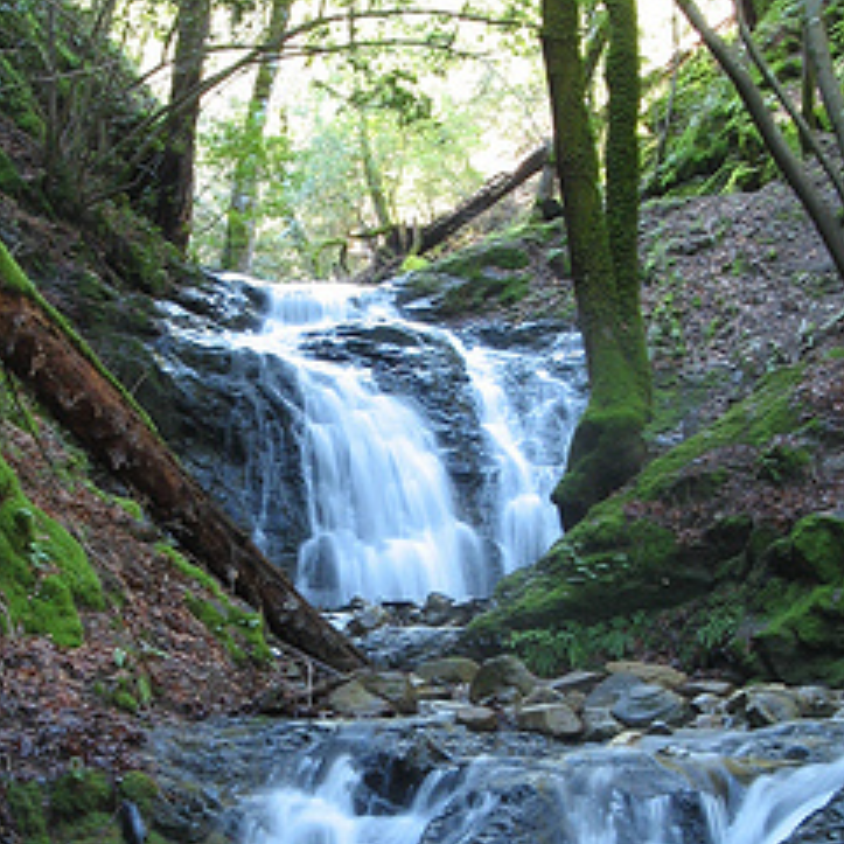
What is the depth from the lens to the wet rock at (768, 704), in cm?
798.4
